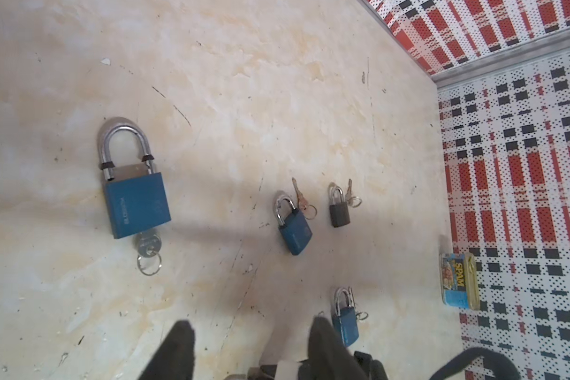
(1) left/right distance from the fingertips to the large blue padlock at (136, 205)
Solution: For the large blue padlock at (136, 205): 85mm to the left.
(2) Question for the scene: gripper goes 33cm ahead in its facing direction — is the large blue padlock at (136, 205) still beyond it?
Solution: No
